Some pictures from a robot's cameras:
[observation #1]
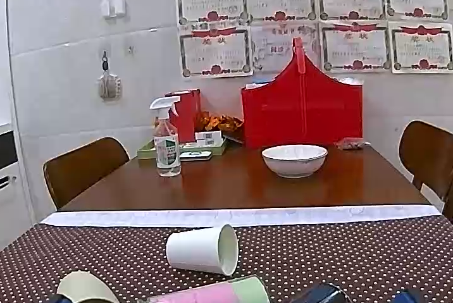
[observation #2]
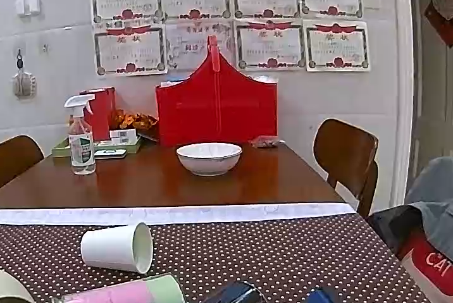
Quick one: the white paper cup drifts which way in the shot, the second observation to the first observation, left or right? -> Right.
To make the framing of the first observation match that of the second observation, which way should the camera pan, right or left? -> Right.
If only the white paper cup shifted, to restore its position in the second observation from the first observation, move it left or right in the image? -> Left.
